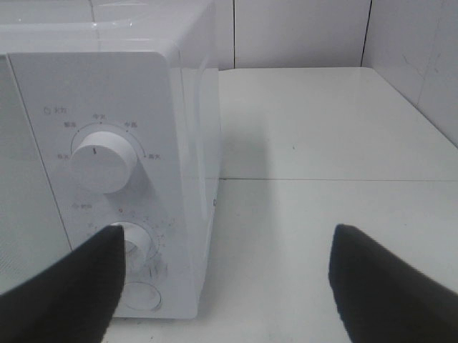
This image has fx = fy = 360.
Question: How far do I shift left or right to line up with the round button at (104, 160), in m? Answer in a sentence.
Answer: I need to move sideways to line up with the round button at (104, 160), and the move is 0.074 m left.

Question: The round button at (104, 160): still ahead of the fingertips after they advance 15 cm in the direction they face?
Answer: No

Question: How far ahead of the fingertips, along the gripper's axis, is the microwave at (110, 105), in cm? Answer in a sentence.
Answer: The gripper's remaining advance to be level with the microwave at (110, 105) is 11.5 cm.

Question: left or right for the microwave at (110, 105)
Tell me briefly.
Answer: The microwave at (110, 105) is positioned to the gripper's left.

